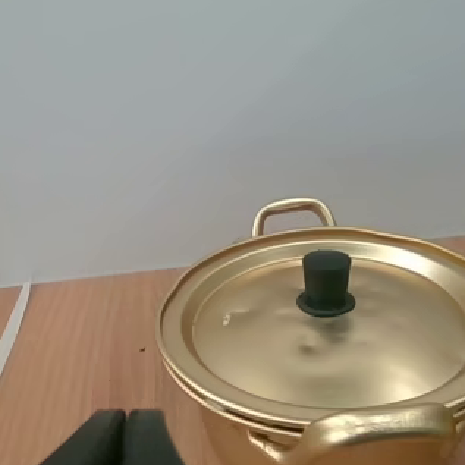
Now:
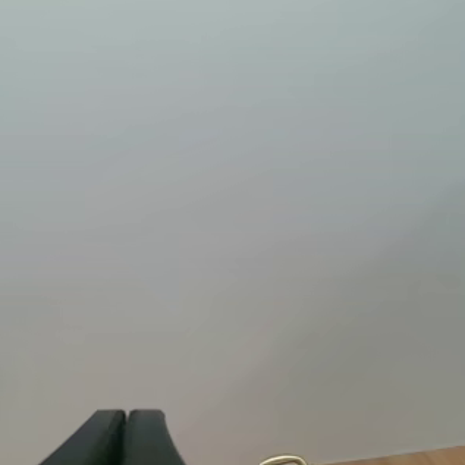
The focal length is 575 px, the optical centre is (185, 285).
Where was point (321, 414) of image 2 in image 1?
[347, 176]
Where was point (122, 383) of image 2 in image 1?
[79, 121]
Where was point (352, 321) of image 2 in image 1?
[402, 33]
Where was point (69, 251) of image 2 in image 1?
out of view
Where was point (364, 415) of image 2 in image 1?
[403, 181]
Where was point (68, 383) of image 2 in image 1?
[5, 119]
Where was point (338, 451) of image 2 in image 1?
hidden
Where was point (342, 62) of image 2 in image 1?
out of view
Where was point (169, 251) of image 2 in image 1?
out of view
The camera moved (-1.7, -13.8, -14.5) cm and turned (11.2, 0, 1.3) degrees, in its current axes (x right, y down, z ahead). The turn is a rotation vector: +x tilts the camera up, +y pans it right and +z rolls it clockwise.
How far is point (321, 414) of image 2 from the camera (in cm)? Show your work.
In image 1: (347, 176)
Lens distortion: small
With the camera's turn undone = (347, 176) rotated by (-11.2, 0, -1.3) degrees = (343, 286)
Disparity in y = 286 - 414 = -128 px
Pixels from centre = 286 - 285 = 1 px
Depth = (focal length * move down - pixels from centre * move ahead) / disparity = (575 * (-13.8) - 1 * (-14.5)) / (-128) = (-7935 - (-14.5)) / (-128) = -7920.5 / (-128) = 61.9 cm
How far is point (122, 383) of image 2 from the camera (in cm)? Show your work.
In image 1: (79, 121)
Lens distortion: small
With the camera's turn undone = (79, 121) rotated by (-11.2, 0, -1.3) degrees = (80, 240)
Disparity in y = 240 - 383 = -143 px
Pixels from centre = 240 - 285 = -45 px
Depth = (focal length * move down - pixels from centre * move ahead) / disparity = (575 * (-13.8) - (-45) * (-14.5)) / (-143) = (-7935 - 652.5) / (-143) = -8587.5 / (-143) = 60.1 cm
